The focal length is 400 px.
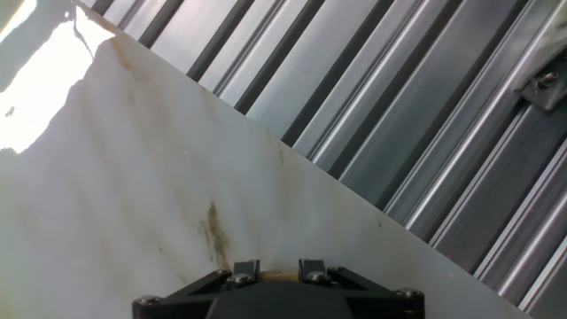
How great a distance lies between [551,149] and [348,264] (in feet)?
0.535

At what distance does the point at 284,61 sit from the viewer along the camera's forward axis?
27.9 cm

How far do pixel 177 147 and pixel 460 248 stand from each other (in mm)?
208

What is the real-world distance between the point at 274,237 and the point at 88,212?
0.128 m

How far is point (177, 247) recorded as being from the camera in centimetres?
27.6

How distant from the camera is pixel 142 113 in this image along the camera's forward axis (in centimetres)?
27.6

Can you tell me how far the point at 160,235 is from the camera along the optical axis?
27.6 cm

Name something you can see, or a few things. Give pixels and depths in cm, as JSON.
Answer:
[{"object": "ribbed metal table", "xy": [425, 133], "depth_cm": 28.0}]

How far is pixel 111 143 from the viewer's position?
0.275 metres

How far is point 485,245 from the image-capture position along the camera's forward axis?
0.279 meters

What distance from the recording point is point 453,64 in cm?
28.0

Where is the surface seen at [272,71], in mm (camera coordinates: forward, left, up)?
(279, 10, 59)

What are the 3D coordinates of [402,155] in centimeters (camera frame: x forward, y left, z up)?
(27.9, -8.1, 0.0)

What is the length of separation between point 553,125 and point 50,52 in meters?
0.351

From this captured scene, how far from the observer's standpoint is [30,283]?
0.274m
